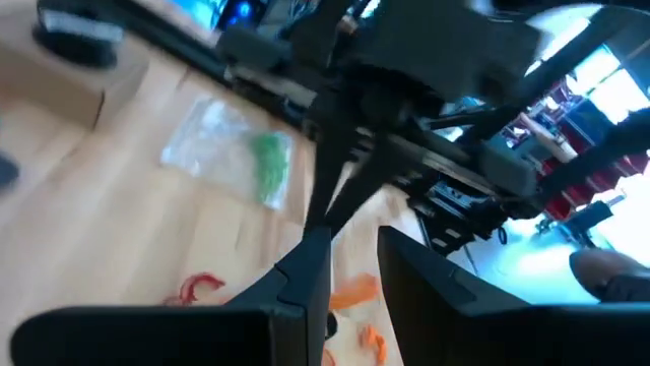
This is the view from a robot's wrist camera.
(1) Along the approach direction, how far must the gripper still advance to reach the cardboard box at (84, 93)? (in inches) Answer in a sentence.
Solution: The along-axis distance from the fingertips to the cardboard box at (84, 93) works out to 8.6 in.
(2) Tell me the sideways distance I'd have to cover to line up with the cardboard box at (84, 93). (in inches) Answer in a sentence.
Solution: The left-right offset of the cardboard box at (84, 93) with respect to the end effector is 9.4 in to the left.
